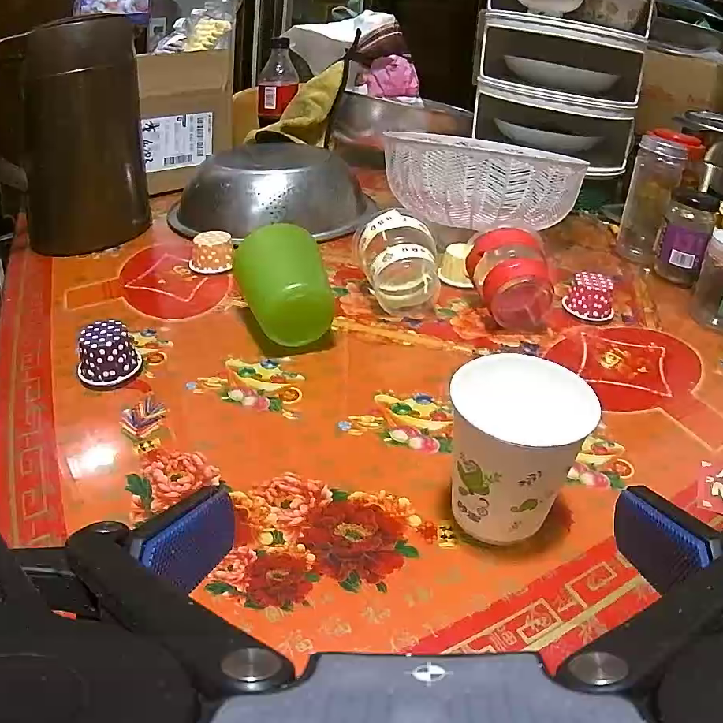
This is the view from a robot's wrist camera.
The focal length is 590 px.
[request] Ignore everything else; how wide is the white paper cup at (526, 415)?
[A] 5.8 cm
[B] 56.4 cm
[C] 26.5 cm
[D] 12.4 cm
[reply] [A] 5.8 cm
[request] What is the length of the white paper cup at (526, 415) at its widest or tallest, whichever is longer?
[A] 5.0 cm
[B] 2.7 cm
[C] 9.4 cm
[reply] [C] 9.4 cm
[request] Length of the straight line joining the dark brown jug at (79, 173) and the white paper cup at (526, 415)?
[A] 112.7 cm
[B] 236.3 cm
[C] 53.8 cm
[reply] [C] 53.8 cm
